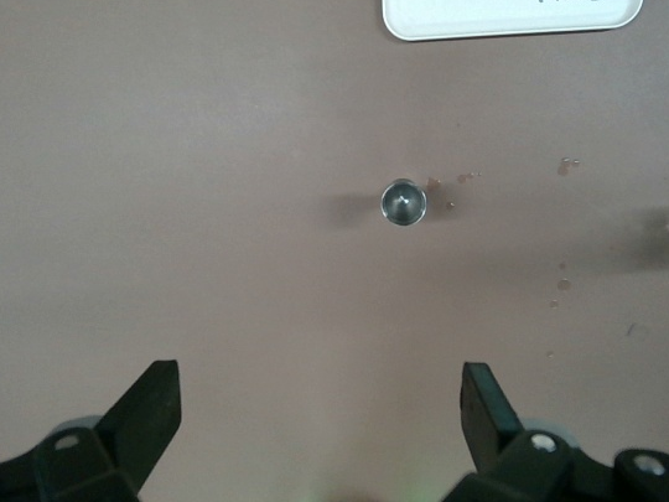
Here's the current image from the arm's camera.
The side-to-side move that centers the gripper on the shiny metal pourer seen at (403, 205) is 0.07 metres to the right.
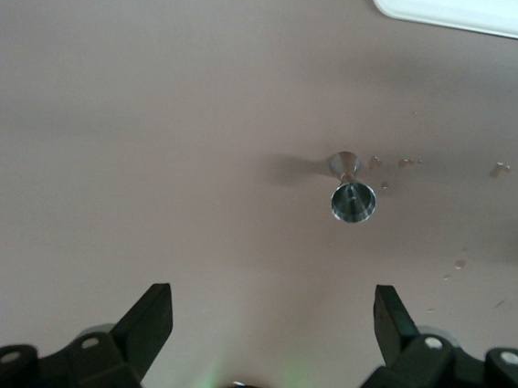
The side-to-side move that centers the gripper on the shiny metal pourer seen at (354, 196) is 0.07 metres to the right.
